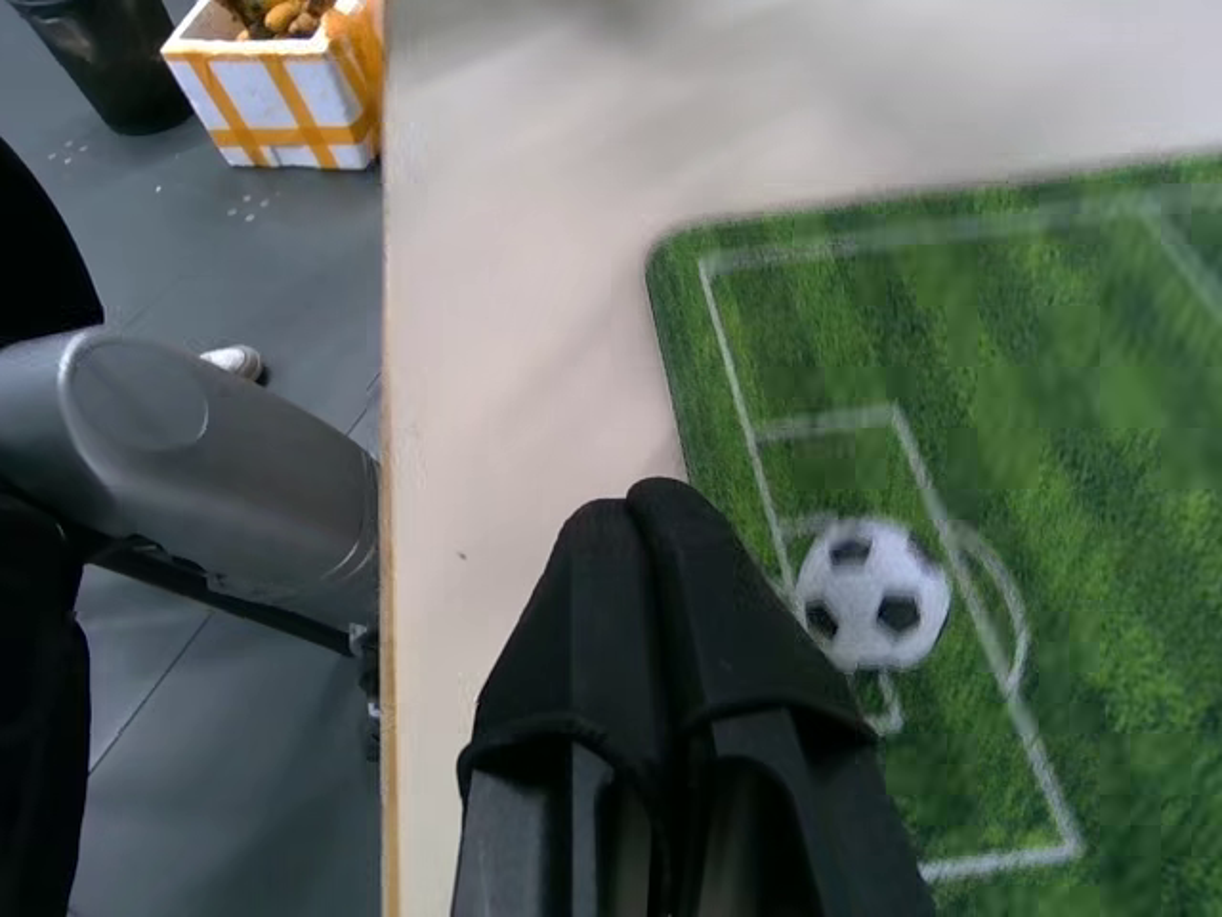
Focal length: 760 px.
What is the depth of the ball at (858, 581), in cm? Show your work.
Physical size ~ 2.6 cm
Edges: (818, 535), (924, 658)
Size in pixels = sqrt((924 - 818)**2 + (658 - 535)**2) = 162 px
Depth = focal length * physical size / size in pixels = 760 * 2.6 / 162 = 12.2 cm
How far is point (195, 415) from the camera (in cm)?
32.6
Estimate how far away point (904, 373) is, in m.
0.150
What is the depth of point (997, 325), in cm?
15.4
